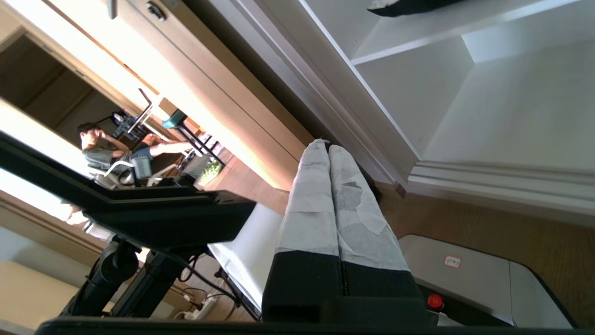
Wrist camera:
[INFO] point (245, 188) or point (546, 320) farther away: Point (245, 188)
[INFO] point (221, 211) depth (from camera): 30 cm
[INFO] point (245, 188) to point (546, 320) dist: 206 cm
